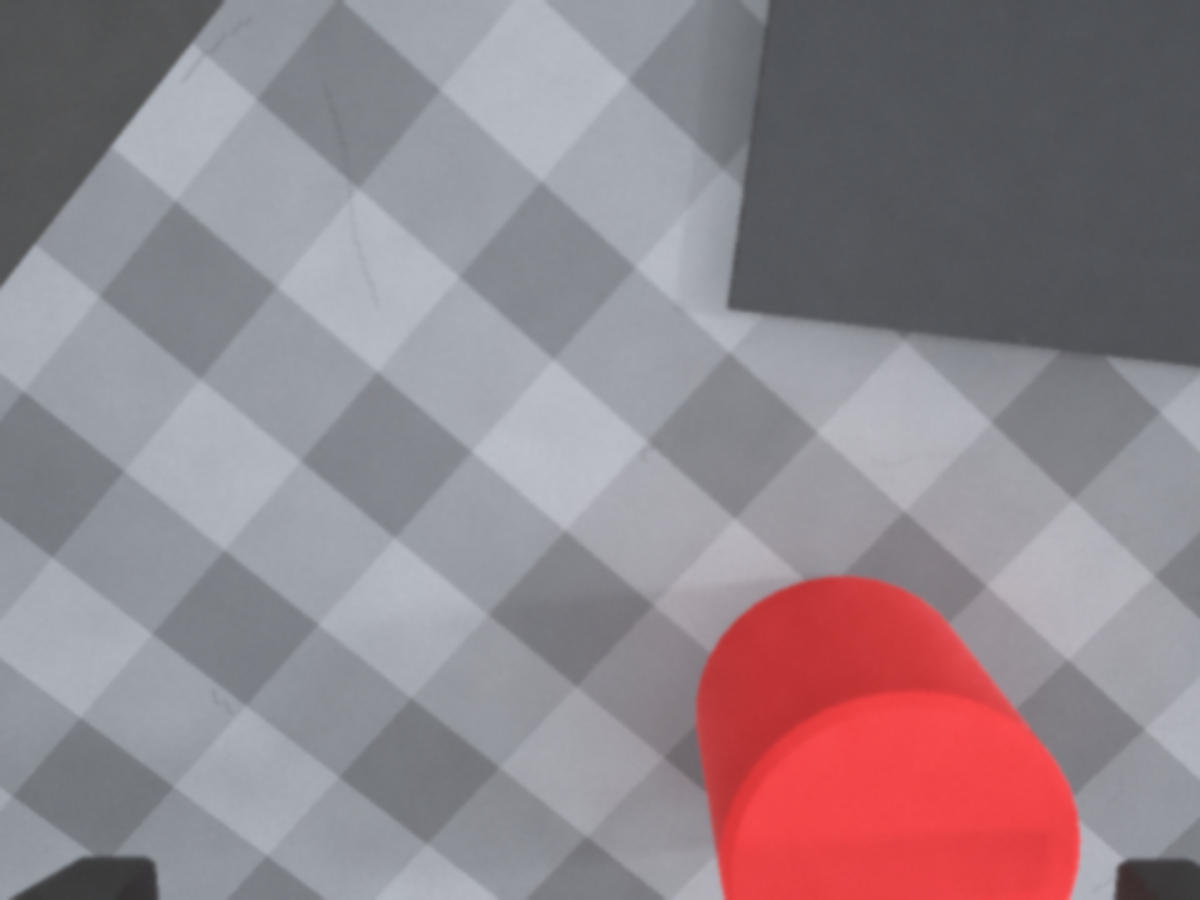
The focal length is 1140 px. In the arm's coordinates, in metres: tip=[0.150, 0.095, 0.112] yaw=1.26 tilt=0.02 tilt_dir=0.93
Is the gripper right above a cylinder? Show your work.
Cylinder: pixel (873, 758)
Going straight down, the gripper lands at: (630, 694)
Error right in the picture ~ 0.025 m
Error up in the picture ~ 0.010 m (as if seen from straight overhead; perspective puts the point's pixel below the landing spot)
Picture right, in the arm's axes = (cos(yaw), sin(yaw)) = (cos(1.26), sin(1.26)) = (0.306, 0.952)
Picture up, in the arm's axes = (-sin(yaw), cos(yaw)) = (-0.952, 0.306)
Move = error right * picture right + error up * picture up = 0.025 * (0.306, 0.952) + 0.010 * (-0.952, 0.306) = (-0.002, 0.027) m
Goal = tip + move = (0.150, 0.095) + (-0.002, 0.027) = (0.148, 0.122) m
Distance to move = sqrt((-0.002)**2 + 0.027**2) = 0.027 m
Lined up (within 0.02 m)? 0.027 >= 0.02, so no
